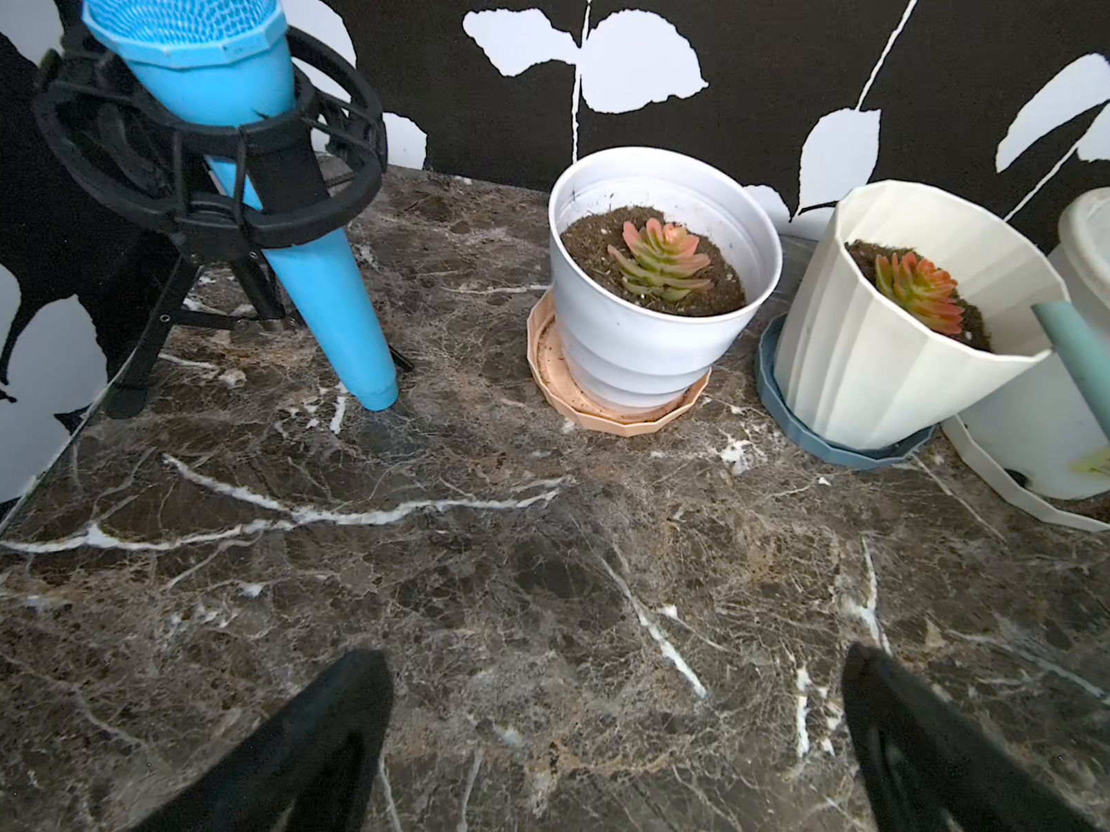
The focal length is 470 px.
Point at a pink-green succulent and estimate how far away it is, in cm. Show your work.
Location: (664, 264)
Endpoints: (646, 223), (676, 300)
Apparent size = sqrt((676 - 646)^2 + (300 - 223)^2) = 83 px
Actual size: about 5.0 cm
Distance from the camera = focal length * actual size / apparent size = 470 * 5.0 / 83 = 28.3 cm
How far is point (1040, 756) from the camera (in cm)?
24.7
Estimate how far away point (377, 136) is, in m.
0.176
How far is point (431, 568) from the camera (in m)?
0.255
